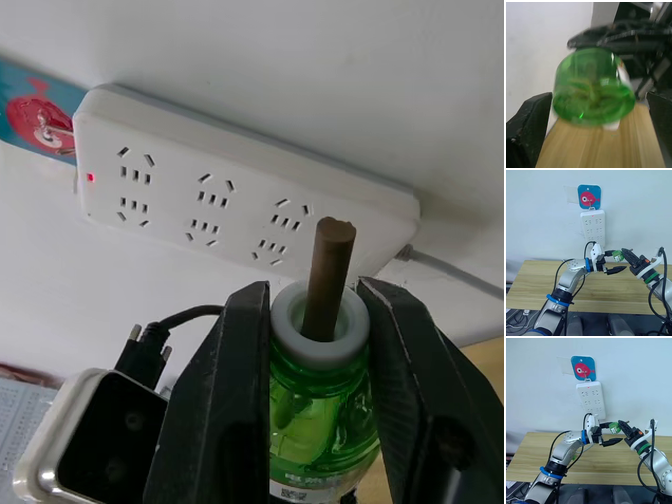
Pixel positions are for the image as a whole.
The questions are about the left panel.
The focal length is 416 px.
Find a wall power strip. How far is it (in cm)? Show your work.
Pixel: (247, 199)
Edge pixels: (75, 144), (402, 249)
Size in pixels = sqrt((402 - 75)^2 + (249 - 144)^2) = 343 px
Physical size ≈ 18.1 cm
Distance from the camera = focal length * physical size / size in pixels = 416 * 18.1 / 343 = 22.0 cm
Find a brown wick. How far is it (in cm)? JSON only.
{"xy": [326, 273], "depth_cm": 7.7}
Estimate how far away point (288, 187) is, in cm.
20.8
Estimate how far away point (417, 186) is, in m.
0.232
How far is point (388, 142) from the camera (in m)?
0.210
